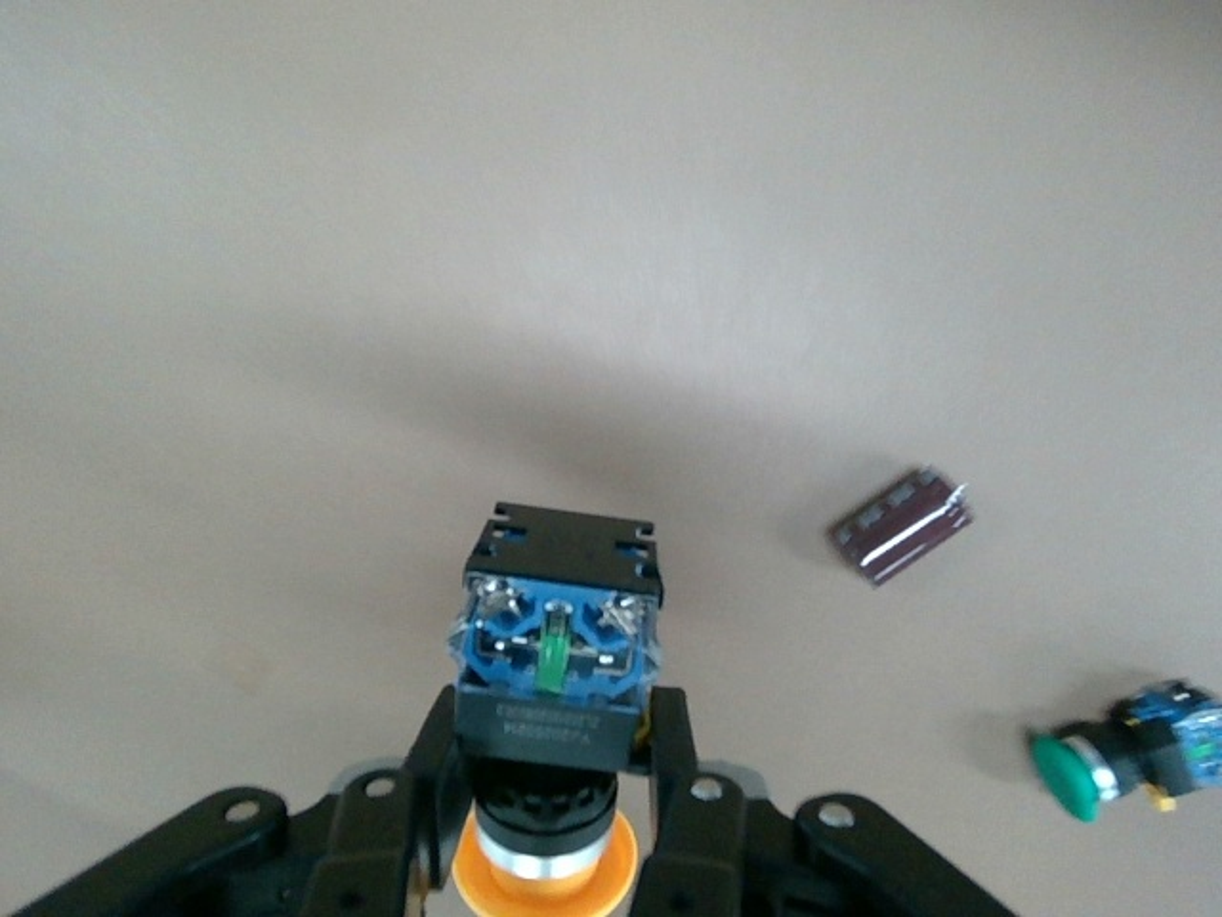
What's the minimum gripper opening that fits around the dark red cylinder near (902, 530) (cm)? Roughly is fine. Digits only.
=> 3
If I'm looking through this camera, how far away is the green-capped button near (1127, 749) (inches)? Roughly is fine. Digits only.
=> 13
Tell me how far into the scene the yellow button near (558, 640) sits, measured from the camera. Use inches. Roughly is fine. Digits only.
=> 5
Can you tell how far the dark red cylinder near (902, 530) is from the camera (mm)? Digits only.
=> 314
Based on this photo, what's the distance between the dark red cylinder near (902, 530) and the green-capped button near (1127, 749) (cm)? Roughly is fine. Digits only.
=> 15
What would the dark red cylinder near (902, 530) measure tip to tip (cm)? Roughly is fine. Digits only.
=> 6
